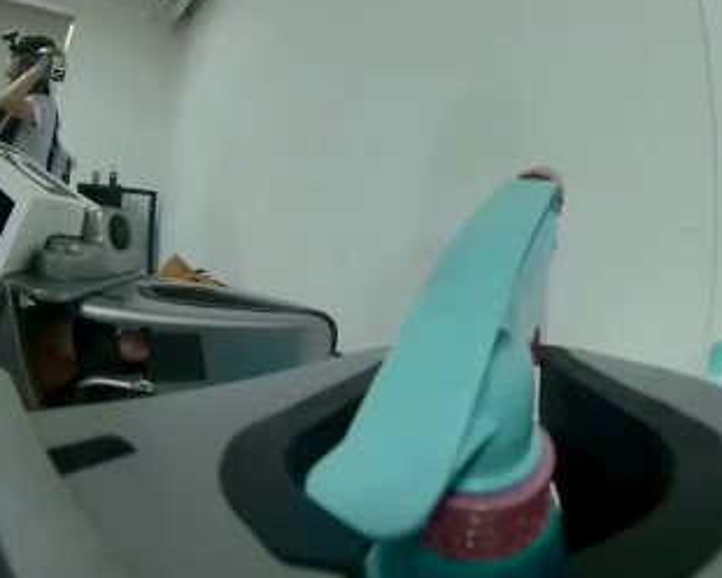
what is distance of the point at (569, 189) to the camera
Answer in centimeters. Roughly is fine. Return JSON.
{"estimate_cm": 45}
Between the point at (588, 327) and the point at (241, 82), how much farther out is the latter? Answer in centimeters. Roughly is fine. Return JSON.
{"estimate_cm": 104}
Estimate depth: the point at (301, 68). Answer in centimeters. Roughly is fine. Return JSON.
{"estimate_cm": 105}
What distance is the point at (639, 138) from the camera at? Answer in centimeters. Roughly is fine. Return JSON.
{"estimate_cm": 35}
please estimate depth for the point at (164, 238)
Answer in centimeters. Roughly is fine. Return JSON.
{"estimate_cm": 292}
